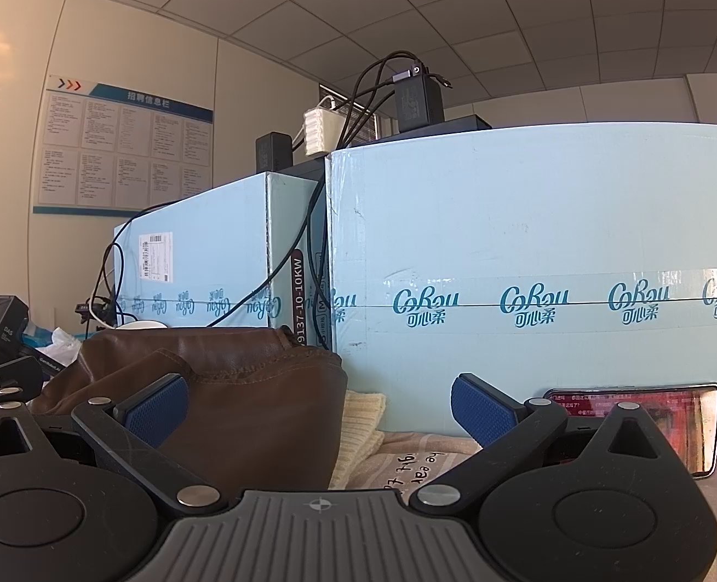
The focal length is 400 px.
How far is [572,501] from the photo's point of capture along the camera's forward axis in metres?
0.054

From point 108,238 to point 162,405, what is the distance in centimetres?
223.5

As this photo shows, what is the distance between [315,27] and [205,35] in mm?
802

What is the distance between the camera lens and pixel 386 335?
1.127ft

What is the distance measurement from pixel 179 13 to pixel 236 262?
8.699ft

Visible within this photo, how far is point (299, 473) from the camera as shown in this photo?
0.216 metres

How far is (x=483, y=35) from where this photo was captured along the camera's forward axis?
2607 mm

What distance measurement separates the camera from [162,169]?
2177mm

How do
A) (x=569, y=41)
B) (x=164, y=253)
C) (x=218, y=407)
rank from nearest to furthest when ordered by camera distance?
1. (x=218, y=407)
2. (x=164, y=253)
3. (x=569, y=41)

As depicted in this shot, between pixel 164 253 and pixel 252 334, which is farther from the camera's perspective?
pixel 164 253

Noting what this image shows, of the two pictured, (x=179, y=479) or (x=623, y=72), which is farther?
(x=623, y=72)

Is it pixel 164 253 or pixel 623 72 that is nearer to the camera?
pixel 164 253

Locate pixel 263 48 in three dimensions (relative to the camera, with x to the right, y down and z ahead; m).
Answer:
(-0.701, -1.896, 2.735)

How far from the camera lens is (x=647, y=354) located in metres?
0.258

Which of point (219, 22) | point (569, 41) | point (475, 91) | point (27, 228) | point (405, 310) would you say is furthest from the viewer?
point (475, 91)

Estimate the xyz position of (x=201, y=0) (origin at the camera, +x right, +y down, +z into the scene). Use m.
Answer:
(-0.953, -1.866, 1.990)

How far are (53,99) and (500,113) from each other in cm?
388.7

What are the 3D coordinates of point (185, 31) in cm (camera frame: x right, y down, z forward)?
(-115.1, -180.0, 222.1)

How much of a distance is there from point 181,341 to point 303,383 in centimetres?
15.0

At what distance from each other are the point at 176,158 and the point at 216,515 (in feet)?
8.543

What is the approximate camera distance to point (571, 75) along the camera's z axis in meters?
3.103

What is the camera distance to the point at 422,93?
390mm

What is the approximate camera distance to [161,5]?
6.332 ft
